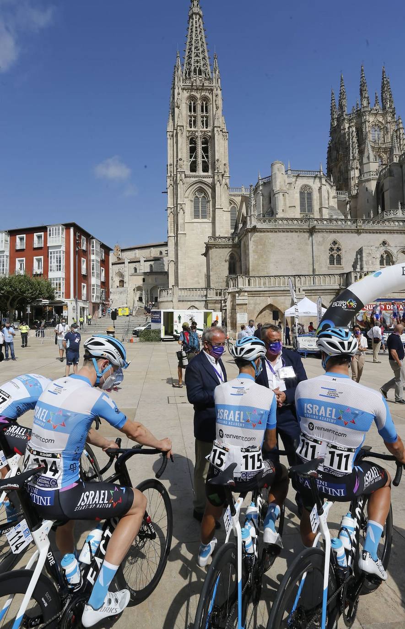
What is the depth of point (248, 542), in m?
2.172
